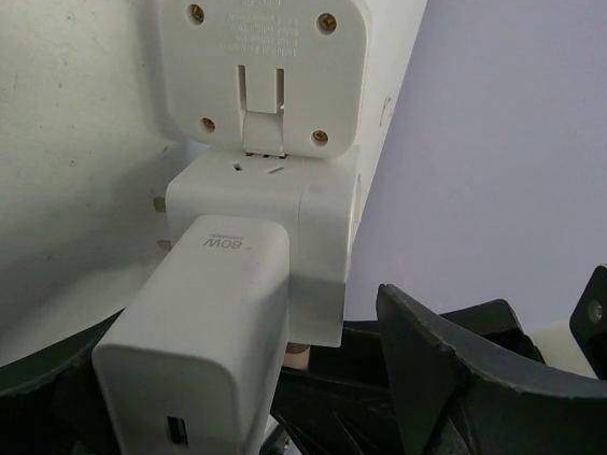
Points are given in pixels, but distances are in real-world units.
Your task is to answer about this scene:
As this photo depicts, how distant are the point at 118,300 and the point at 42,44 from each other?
0.325ft

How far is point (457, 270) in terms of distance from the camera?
2.344ft

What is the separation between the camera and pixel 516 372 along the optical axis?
0.075 metres

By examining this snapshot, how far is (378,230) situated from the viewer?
0.750 meters

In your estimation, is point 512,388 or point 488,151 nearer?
point 512,388

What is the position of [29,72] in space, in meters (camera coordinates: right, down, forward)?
(-0.071, -0.040, 0.106)

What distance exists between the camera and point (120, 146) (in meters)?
0.143

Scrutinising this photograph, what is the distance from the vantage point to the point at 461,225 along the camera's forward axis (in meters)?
0.711

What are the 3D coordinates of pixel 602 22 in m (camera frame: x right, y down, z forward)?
(0.464, -0.320, 0.646)

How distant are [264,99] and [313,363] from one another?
4.45 inches

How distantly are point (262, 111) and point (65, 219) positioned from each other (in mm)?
71

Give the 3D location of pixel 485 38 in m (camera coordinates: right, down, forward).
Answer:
(0.304, -0.316, 0.692)

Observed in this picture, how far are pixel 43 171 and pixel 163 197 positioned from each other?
59 mm

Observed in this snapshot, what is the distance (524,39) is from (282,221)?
73.1 cm

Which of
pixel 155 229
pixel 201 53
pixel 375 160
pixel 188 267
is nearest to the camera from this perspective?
pixel 188 267

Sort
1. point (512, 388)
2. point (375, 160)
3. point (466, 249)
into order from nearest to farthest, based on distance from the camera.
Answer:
1. point (512, 388)
2. point (375, 160)
3. point (466, 249)

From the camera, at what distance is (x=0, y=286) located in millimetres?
117

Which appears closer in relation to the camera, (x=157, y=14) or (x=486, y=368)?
(x=486, y=368)

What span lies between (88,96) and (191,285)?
0.072 m

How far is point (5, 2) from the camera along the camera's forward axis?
0.096 m

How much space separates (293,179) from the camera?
13.0 centimetres

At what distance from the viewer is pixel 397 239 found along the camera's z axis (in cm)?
74.1

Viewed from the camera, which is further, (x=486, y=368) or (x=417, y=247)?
(x=417, y=247)
